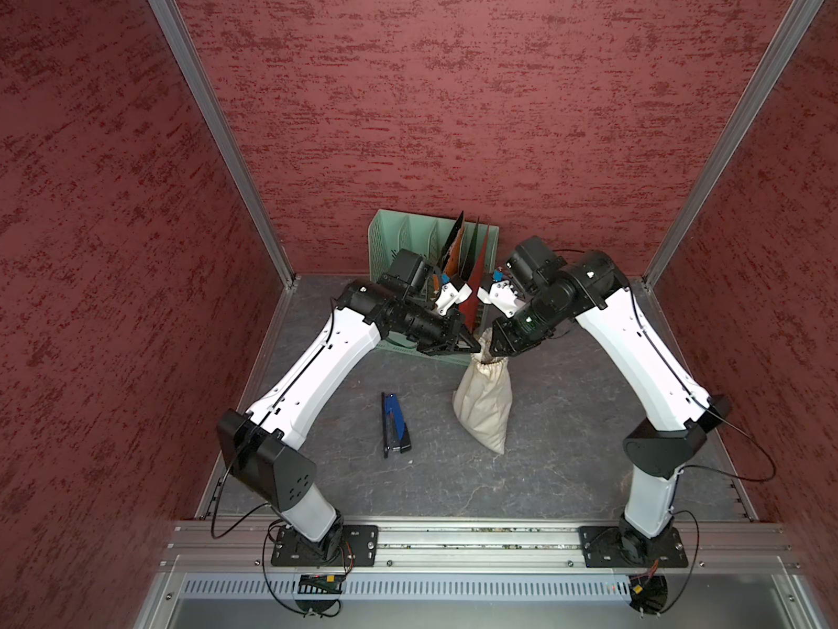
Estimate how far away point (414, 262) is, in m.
0.582
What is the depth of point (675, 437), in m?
0.450
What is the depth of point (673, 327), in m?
1.171
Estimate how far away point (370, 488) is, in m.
0.826
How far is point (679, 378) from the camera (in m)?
0.462
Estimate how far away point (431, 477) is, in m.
0.843
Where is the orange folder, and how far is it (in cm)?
(454, 251), 86.2 cm
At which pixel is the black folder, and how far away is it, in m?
(445, 253), 0.851 m
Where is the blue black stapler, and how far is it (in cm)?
(396, 437), 87.2 cm
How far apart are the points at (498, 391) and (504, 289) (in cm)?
22.9
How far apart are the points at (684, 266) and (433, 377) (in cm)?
79.7
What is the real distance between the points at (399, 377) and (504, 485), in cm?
36.8
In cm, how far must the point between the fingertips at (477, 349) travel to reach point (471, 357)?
2.5
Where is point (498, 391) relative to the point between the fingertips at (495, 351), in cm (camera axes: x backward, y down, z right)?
-5.7, 8.6, 1.4
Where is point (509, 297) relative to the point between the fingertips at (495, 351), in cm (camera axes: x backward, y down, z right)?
6.3, -9.9, 1.7
